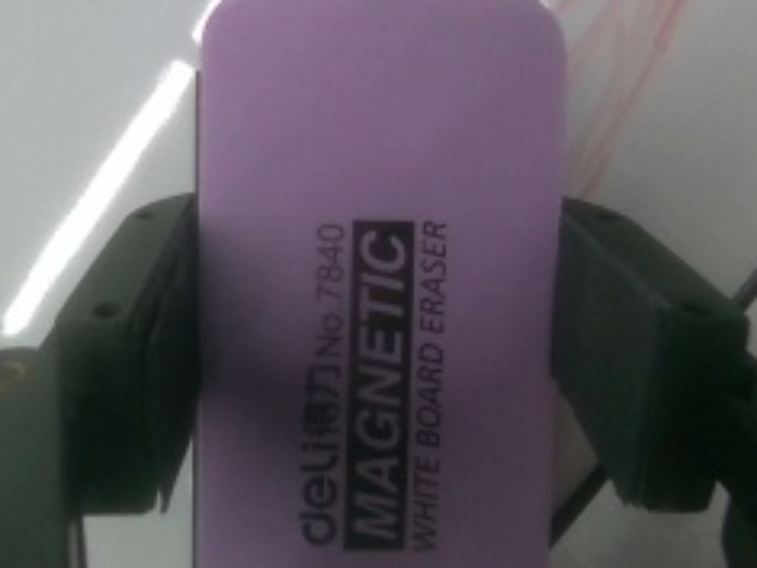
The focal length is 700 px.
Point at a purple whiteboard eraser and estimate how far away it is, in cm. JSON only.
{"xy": [383, 133], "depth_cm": 8.3}
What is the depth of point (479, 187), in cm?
8.3
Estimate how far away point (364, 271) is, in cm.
8.3
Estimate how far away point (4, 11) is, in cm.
12.5
